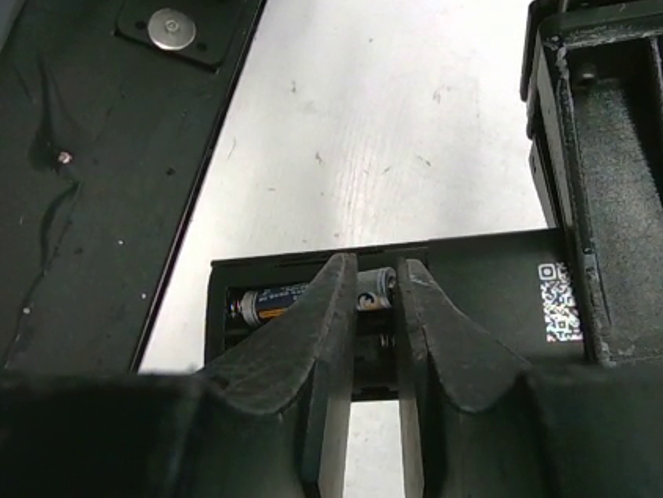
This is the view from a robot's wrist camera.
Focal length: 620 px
[request] If you measured straight from the batteries located at (261, 303) to the dark base plate located at (60, 137) with a ruler, what would you get? Answer in cm. A rough figure will do. Don't use digits.
[reply] twenty-seven centimetres
[request] Compared with the batteries located at (261, 303), is the surface at (198, 241) farther from the camera? Yes or no?
[reply] yes
[request] The surface at (501, 373) is how far from the surface at (424, 181)? Answer in cm. A rough figure will do. Don't use digits.
[reply] thirty-six centimetres
